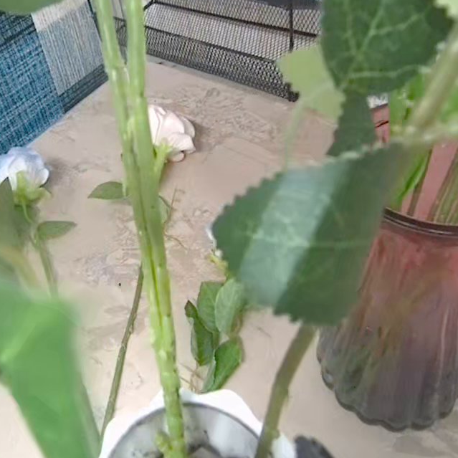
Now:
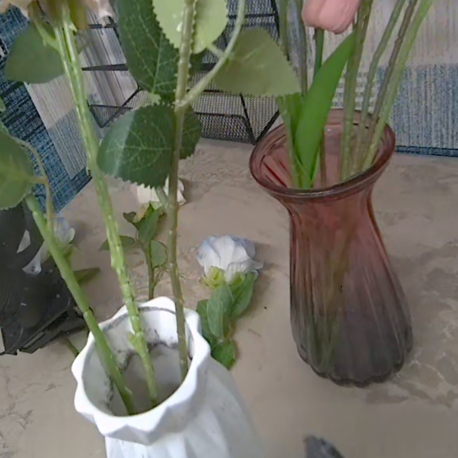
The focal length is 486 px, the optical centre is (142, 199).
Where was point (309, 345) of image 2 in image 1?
[342, 372]
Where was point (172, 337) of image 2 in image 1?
[233, 450]
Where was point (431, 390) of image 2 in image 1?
out of view
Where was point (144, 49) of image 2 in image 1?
out of view
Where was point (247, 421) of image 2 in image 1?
out of view
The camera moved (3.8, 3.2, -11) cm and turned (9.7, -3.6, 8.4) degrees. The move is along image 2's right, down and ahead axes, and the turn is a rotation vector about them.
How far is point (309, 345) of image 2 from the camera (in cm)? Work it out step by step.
Match in image 1: (342, 372)
Lens distortion: small, but non-square pixels can throw off triangulation
Estimated depth ≈ 43.1 cm
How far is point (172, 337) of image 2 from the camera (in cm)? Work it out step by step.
Match in image 1: (233, 450)
Lens distortion: small, but non-square pixels can throw off triangulation
Estimated depth ≈ 25.7 cm
